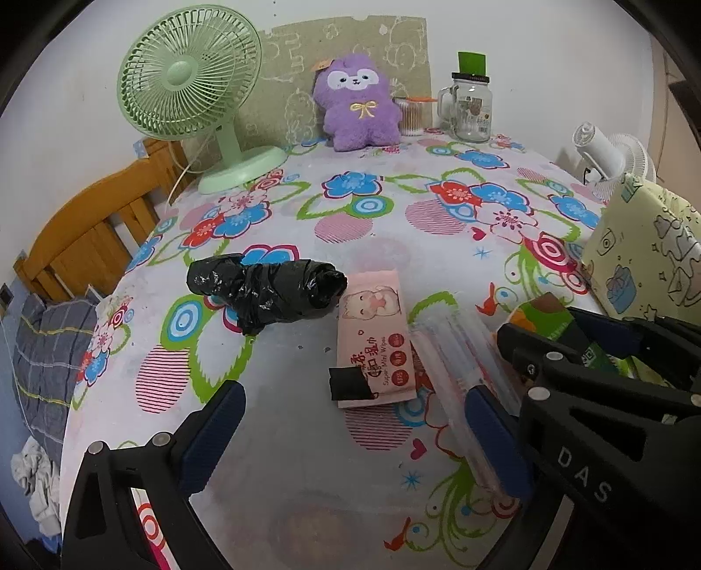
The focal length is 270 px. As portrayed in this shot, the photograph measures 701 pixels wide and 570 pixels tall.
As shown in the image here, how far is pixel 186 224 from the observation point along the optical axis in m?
0.310

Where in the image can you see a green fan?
(193, 83)

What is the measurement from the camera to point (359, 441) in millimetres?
119

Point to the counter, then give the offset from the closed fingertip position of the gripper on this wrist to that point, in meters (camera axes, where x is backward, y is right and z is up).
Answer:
(394, 211), offset (-0.117, 0.041, 0.127)

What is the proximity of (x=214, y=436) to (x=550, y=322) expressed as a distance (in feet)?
0.557

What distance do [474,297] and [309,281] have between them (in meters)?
0.107

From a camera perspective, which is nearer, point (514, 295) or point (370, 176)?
point (514, 295)

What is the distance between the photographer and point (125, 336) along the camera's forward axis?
185mm

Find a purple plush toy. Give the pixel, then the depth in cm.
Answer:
(357, 103), 35.2 cm

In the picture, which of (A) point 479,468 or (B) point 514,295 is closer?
(A) point 479,468

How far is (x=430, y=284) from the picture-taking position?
7.07 inches

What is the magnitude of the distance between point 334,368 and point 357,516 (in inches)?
3.02

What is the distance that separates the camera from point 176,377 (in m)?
0.153

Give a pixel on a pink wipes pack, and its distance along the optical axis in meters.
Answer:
[375,338], 0.146 meters

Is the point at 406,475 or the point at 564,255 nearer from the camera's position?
the point at 406,475

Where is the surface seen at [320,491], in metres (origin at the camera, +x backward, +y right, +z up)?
(-0.104, -0.015, -0.086)

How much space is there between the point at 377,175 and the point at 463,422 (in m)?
0.297

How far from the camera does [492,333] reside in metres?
0.141

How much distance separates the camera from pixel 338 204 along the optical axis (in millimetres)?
270

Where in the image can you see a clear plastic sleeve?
(456,364)

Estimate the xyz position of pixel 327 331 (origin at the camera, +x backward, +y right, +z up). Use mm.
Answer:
(-165, -16, -15)

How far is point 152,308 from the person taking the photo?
0.667ft
